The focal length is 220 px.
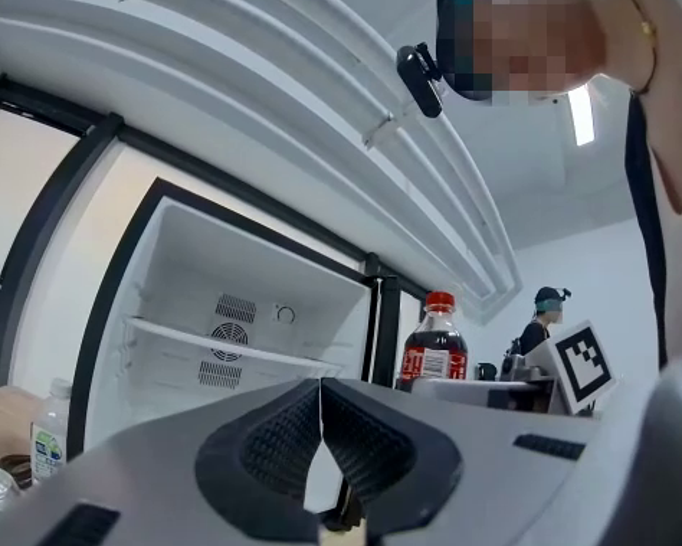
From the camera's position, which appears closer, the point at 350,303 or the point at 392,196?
the point at 350,303

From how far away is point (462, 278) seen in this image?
6.832 ft

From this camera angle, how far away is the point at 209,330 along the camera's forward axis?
0.38 metres

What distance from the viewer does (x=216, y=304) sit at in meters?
0.41

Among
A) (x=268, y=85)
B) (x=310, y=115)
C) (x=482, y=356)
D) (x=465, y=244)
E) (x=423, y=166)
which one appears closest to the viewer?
(x=268, y=85)

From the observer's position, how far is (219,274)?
0.39 meters

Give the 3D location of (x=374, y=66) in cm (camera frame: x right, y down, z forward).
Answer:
(14.2, -72.8, 59.5)

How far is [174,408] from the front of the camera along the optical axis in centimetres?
30.6

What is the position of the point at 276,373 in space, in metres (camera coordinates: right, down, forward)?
(-0.145, 0.238, 0.469)

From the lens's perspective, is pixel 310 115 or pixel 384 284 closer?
pixel 384 284

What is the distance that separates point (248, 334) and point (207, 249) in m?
0.22

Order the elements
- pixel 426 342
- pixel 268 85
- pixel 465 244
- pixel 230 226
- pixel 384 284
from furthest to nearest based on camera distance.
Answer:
pixel 465 244
pixel 268 85
pixel 384 284
pixel 230 226
pixel 426 342

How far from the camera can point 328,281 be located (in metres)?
0.39

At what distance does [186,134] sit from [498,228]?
1895mm

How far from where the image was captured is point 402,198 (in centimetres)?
128.6

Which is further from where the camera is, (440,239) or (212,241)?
(440,239)

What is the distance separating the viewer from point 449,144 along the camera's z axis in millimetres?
865

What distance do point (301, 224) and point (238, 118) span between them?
62.6cm

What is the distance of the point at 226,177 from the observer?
0.90 metres

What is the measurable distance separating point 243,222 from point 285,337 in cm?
32.1

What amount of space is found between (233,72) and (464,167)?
1148mm

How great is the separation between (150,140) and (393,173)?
1230 mm

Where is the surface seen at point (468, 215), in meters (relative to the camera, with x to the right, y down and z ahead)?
(0.858, -0.376, 1.346)
